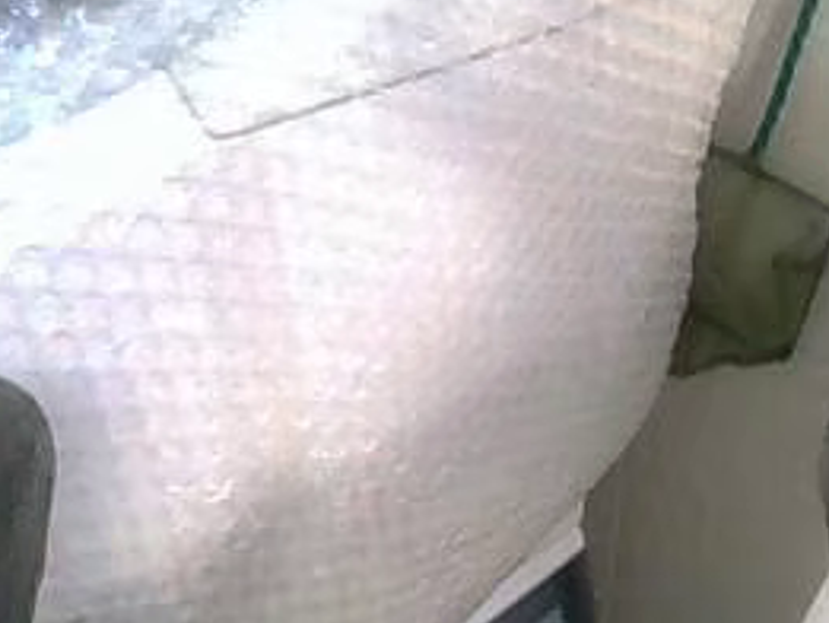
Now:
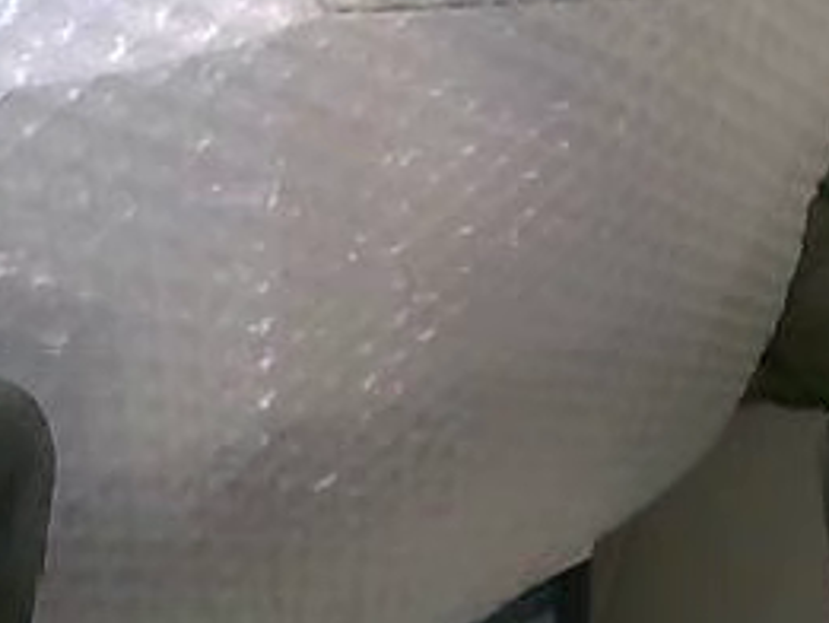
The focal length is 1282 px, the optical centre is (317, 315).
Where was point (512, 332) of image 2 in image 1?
[448, 375]
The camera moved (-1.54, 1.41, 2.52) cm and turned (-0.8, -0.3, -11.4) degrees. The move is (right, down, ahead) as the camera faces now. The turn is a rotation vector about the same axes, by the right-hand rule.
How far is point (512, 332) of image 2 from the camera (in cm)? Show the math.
Same point in image 1: (448, 375)
Lens distortion: small
With the camera's turn undone = (448, 375) rotated by (0.8, 0.3, 11.4) degrees = (442, 383)
Disparity in x = 442 - 512 = -70 px
Pixels from centre = 442 - 317 = 125 px
Depth = (focal length * move right - pixels from centre * move ahead) / disparity = (1282 * (-1.54) - 125 * 2.52) / (-70) = (-1974.28 - 315) / (-70) = -2289.28 / (-70) = 32.7 cm
